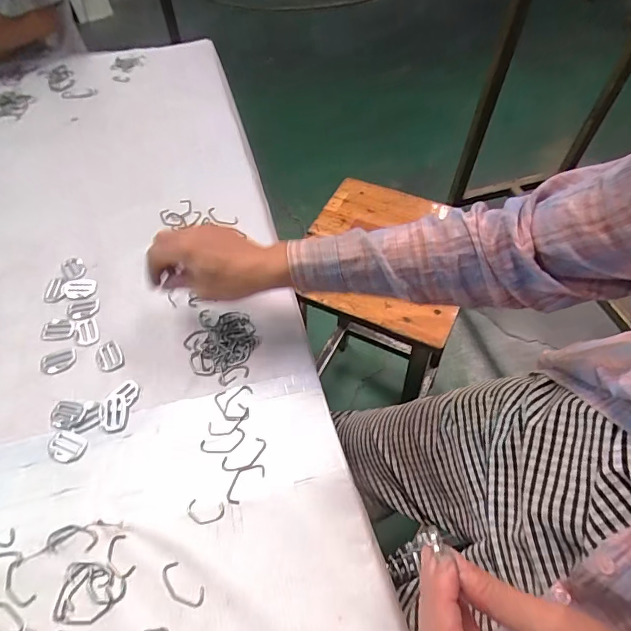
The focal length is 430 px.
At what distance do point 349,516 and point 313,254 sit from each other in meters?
0.225

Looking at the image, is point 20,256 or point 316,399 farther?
point 20,256

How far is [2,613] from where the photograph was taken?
32.4 cm

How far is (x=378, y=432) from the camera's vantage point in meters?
0.597

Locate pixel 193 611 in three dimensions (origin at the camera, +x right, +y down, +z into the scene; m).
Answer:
(-0.092, 0.223, 0.324)

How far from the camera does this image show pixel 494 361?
133.4 centimetres

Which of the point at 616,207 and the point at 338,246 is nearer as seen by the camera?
the point at 616,207

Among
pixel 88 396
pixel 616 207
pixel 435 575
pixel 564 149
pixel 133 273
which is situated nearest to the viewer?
pixel 435 575

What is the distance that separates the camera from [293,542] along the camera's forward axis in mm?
349

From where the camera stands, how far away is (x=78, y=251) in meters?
0.527

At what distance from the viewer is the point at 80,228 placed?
0.553m

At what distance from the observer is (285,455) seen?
388mm

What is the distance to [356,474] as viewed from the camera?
611mm

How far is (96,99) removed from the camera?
0.729 m

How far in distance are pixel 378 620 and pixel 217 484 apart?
16.4cm

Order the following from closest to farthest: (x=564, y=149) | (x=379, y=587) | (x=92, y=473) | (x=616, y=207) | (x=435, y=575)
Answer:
(x=435, y=575) → (x=616, y=207) → (x=379, y=587) → (x=92, y=473) → (x=564, y=149)

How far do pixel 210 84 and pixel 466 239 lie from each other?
0.578 m

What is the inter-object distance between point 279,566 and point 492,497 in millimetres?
212

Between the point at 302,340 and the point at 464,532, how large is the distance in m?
0.278

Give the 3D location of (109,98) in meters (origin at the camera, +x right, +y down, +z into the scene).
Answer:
(-0.347, -0.366, 0.723)

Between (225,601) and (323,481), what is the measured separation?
116 mm

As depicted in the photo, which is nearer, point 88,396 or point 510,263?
point 510,263

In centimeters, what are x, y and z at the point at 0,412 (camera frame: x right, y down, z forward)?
(-30.4, 9.4, 41.4)
